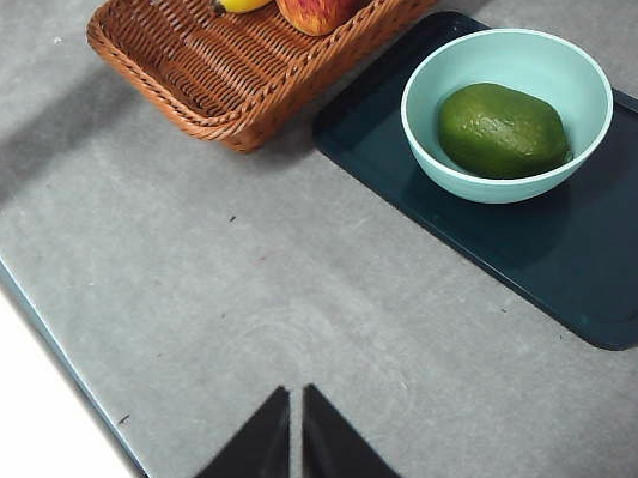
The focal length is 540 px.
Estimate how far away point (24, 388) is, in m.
0.373
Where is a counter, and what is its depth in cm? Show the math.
Location: (295, 313)
Edge pixels: (149, 474), (364, 187)
Apparent size = √((364 − 149)² + (474 − 187)²) = 359 px
Physical size ≈ 23.9 cm
Depth = focal length × physical size ÷ apparent size = 540 × 23.9 ÷ 359 = 35.9 cm
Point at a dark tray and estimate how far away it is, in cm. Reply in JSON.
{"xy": [607, 288], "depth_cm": 32.0}
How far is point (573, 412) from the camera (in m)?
0.299
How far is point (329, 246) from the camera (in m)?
0.374
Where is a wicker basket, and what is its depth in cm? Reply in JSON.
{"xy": [224, 77], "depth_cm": 45.1}
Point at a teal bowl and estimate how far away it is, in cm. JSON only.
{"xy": [509, 186], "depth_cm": 30.4}
